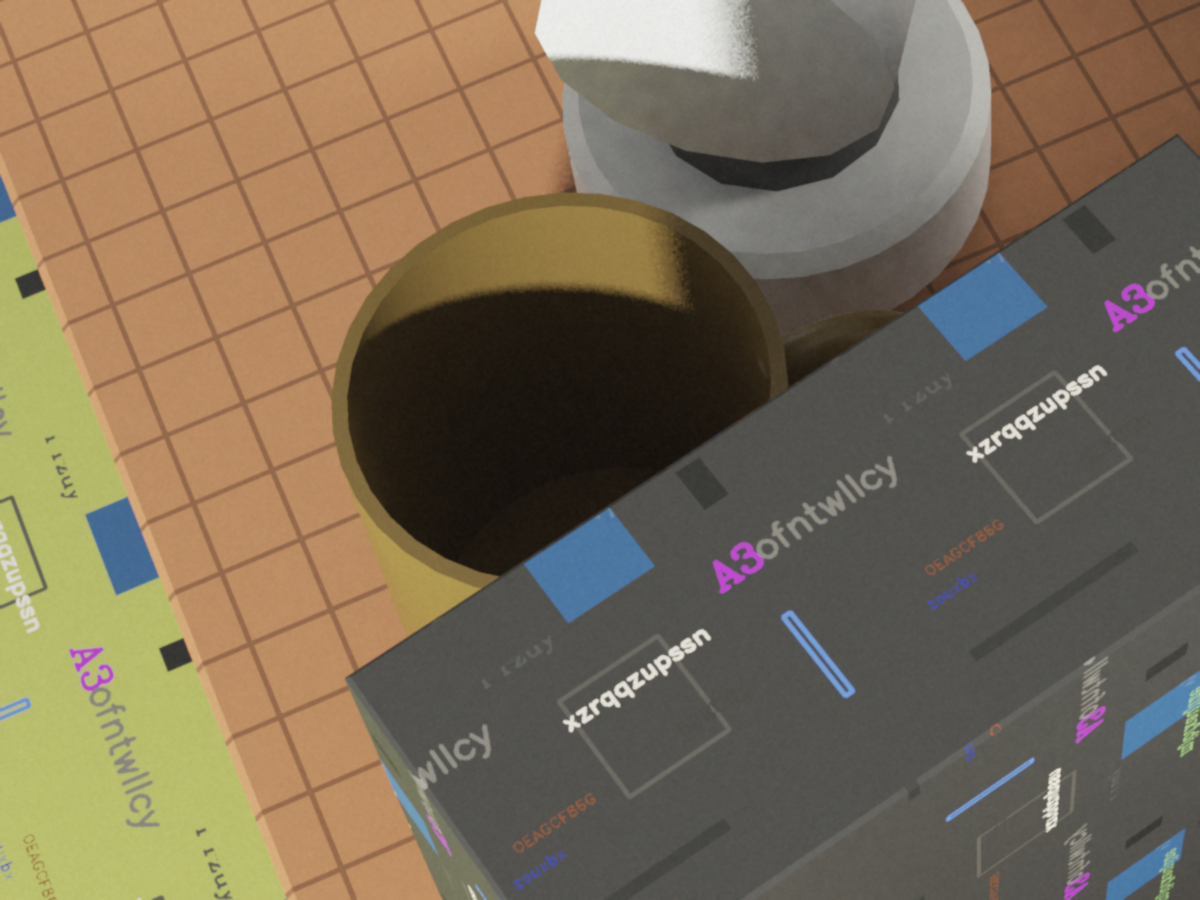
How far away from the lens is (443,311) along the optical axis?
0.62m

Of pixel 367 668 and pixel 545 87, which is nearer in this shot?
pixel 367 668

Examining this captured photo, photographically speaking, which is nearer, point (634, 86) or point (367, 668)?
point (367, 668)

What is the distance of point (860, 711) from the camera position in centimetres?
44.6

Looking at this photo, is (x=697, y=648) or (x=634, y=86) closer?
(x=697, y=648)

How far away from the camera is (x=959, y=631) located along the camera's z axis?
45.0cm

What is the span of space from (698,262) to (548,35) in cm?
6.5

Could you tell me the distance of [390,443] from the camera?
0.63m

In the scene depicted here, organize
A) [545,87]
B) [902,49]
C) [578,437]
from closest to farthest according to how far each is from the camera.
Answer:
1. [902,49]
2. [578,437]
3. [545,87]

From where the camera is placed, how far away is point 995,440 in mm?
463

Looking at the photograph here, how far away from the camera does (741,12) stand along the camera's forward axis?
617 mm

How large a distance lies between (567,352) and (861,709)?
22.4cm

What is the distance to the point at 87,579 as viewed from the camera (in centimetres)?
155.5

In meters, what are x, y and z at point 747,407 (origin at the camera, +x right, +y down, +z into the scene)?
(0.030, -0.009, 0.644)

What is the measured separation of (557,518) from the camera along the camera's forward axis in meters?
0.70

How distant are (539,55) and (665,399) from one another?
0.13 m

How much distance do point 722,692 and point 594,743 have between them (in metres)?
0.02

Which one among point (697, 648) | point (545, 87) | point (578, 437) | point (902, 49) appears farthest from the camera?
point (545, 87)

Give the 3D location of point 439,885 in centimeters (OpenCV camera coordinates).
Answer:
(-2.7, 7.2, 52.7)

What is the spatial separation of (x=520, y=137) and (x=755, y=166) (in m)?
0.08

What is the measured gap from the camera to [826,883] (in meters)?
0.45

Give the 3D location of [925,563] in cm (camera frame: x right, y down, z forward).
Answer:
(4.6, 1.6, 45.5)

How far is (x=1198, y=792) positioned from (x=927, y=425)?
3.98 inches
